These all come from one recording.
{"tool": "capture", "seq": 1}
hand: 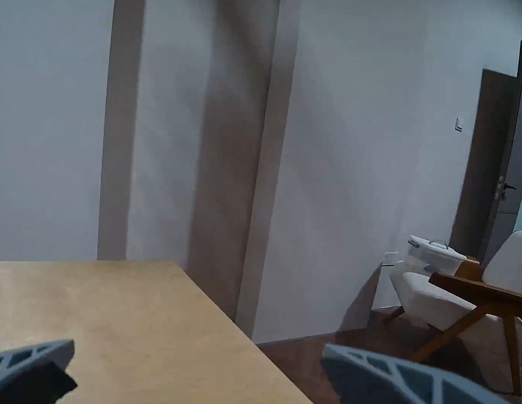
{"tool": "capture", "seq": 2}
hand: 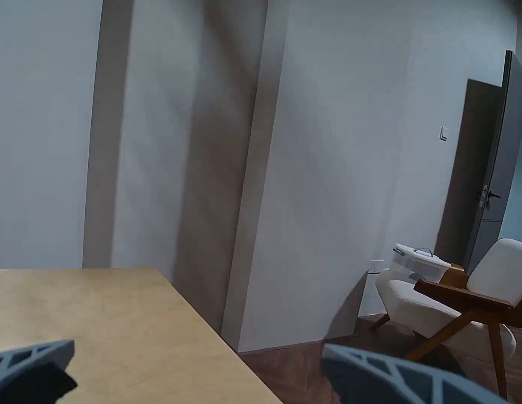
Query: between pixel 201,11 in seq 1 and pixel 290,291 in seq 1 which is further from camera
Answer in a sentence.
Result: Pixel 290,291 in seq 1 is more distant.
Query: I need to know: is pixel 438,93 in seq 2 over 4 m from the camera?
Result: no
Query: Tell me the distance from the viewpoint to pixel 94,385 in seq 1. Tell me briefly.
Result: Approximately 0.27 m.
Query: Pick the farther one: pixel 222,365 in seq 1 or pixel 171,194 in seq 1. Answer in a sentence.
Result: That's pixel 171,194 in seq 1.
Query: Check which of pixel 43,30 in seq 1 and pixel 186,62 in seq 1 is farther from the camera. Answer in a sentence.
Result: Pixel 186,62 in seq 1 is the farther one.
